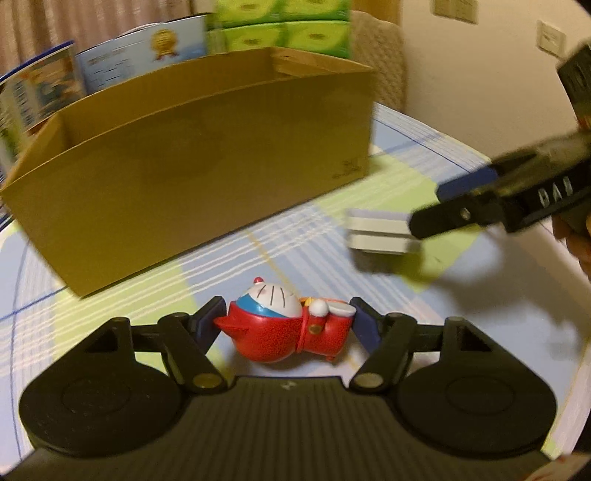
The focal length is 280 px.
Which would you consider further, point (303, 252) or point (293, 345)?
point (303, 252)

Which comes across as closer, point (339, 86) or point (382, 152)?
point (339, 86)

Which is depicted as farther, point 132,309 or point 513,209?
point 132,309

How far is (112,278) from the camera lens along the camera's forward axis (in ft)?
0.672

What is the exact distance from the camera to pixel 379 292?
19.9 centimetres

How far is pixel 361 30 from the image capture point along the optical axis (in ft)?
2.080

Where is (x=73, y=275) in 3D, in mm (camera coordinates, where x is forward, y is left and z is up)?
(179, 183, -32)

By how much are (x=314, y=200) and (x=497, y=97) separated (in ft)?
2.501

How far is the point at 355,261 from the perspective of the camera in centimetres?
22.3

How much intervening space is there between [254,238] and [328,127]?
0.388 ft

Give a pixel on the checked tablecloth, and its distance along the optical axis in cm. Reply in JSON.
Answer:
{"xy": [295, 240], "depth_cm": 24.3}

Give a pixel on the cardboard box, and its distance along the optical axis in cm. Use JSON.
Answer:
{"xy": [192, 162], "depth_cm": 18.3}

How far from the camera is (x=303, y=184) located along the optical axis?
0.851ft

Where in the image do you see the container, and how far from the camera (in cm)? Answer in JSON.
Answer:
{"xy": [381, 231], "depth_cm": 17.5}

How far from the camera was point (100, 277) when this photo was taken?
19.7cm

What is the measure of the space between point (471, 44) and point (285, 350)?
0.921 metres

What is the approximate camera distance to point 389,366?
6.7cm

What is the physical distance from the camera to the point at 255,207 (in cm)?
24.5

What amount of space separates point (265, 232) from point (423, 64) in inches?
34.26

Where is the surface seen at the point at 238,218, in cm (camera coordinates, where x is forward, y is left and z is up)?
(24.3, 4.6, 1.6)
